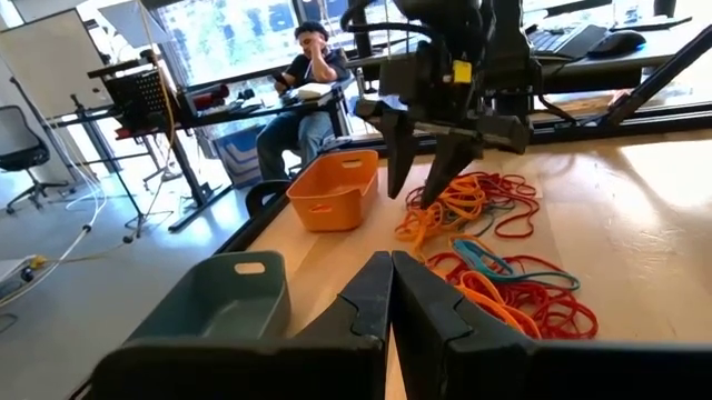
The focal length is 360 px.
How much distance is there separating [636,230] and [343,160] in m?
0.397

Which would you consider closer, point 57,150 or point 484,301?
point 484,301

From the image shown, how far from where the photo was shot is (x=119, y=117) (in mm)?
2223

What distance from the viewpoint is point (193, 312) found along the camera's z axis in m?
0.348

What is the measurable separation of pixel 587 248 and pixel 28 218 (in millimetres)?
4818

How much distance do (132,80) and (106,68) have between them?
7.59 inches

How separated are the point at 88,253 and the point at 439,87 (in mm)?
3053

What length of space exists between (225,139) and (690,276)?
120.67 inches

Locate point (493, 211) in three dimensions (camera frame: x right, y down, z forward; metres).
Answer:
(0.163, 0.010, 0.438)

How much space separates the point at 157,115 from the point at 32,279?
146.3cm

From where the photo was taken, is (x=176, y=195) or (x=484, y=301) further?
(x=176, y=195)

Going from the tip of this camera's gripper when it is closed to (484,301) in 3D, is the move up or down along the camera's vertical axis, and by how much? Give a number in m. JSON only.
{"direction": "down", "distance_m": 0.057}

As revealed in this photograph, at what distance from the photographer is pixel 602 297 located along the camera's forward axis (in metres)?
0.292

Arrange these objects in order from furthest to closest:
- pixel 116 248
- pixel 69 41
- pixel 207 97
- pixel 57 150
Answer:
pixel 57 150
pixel 69 41
pixel 116 248
pixel 207 97

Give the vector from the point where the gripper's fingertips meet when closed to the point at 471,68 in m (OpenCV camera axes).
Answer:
(0.092, -0.142, 0.217)

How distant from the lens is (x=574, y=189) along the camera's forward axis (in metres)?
0.445

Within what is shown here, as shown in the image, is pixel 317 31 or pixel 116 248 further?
pixel 116 248

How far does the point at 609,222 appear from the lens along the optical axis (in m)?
0.374

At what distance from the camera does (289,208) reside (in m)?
0.583

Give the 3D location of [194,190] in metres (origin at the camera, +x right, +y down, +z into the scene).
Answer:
(-1.287, -0.100, 2.799)

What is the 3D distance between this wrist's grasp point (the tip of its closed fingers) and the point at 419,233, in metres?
0.317

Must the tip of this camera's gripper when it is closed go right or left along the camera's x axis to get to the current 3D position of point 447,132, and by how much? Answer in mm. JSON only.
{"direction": "right", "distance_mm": 75}

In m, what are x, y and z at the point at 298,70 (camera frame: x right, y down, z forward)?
(-0.408, -0.897, 2.422)

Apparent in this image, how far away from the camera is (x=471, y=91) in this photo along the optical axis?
330 mm

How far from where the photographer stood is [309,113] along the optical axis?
7.094 feet

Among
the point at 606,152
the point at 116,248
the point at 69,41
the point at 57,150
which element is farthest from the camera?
the point at 57,150

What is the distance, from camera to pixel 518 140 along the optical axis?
0.324 meters
